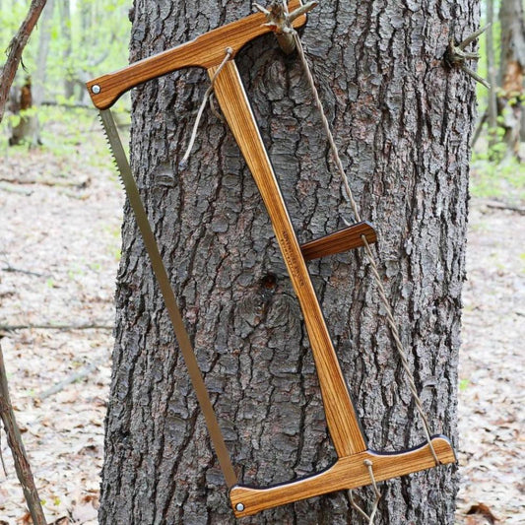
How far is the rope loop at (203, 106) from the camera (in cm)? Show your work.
Edges: (229, 47), (182, 169)
True size ≈ 35.1 cm
Size in pixels = √((229 - 182)² + (169 - 47)²) = 131 px
Focal length ≈ 620 px
Distance = focal length · true size / size in pixels = 620 · 35.1 / 131 = 166.1 cm
